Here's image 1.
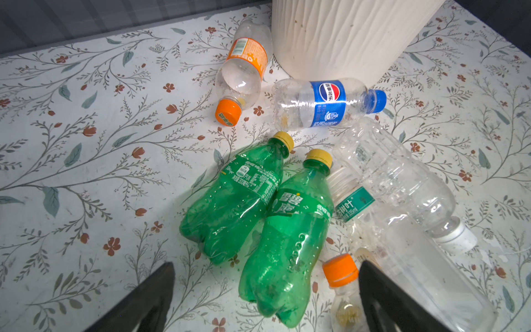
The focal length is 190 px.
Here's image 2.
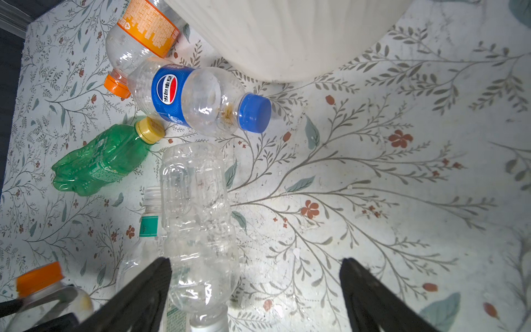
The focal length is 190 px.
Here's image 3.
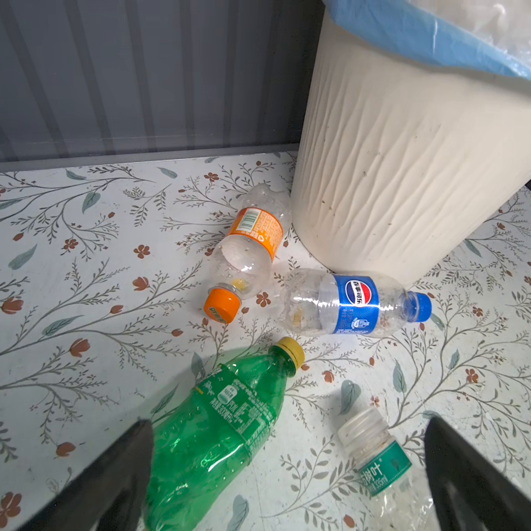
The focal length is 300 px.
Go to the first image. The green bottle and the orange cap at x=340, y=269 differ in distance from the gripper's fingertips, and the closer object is the green bottle.
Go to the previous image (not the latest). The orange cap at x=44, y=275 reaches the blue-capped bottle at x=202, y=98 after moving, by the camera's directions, 16.9cm right, 16.1cm up and 2.8cm back.
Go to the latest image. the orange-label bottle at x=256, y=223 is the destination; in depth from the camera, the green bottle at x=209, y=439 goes farther
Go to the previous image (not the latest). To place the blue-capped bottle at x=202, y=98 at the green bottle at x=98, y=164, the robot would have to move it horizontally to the left in the image.
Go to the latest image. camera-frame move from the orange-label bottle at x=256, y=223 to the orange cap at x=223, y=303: 2.5cm left, 7.1cm down and 3.9cm back
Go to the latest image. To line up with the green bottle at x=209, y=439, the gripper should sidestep left.
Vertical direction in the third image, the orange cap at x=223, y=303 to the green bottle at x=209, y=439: down.
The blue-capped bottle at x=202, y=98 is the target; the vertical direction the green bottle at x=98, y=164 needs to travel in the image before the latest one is up.
